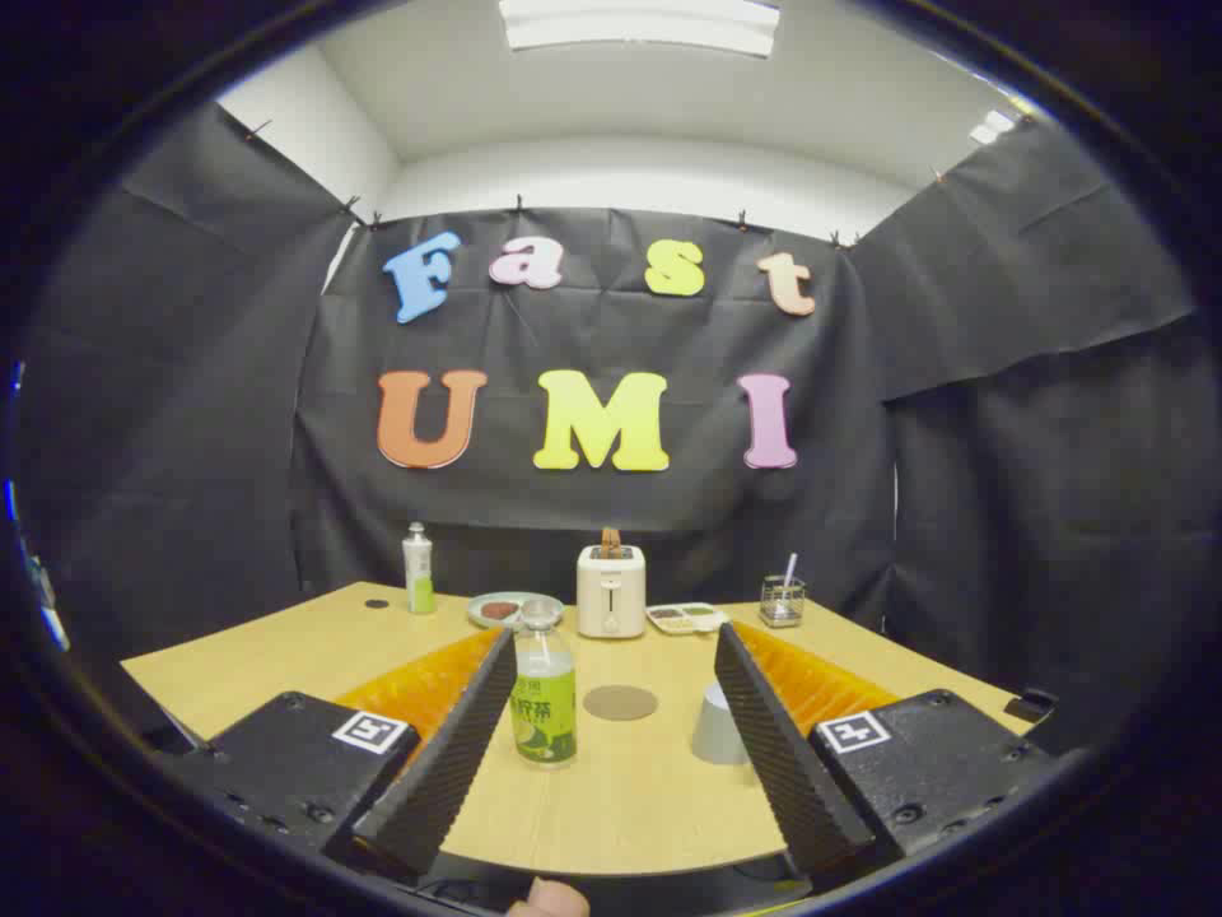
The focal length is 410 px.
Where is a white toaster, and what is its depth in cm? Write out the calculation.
Pixel: (607, 568)
Edge pixels: (577, 591), (644, 591)
Apparent size = 644 - 577 = 67 px
Physical size ~ 12.0 cm
Depth = focal length * physical size / apparent size = 410 * 12.0 / 67 = 73.4 cm
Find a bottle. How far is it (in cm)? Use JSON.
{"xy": [545, 673], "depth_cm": 27.8}
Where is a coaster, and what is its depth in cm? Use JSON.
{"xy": [619, 702], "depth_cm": 43.3}
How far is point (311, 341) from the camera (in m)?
0.934
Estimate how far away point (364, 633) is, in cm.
56.0
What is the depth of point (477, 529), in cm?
97.5
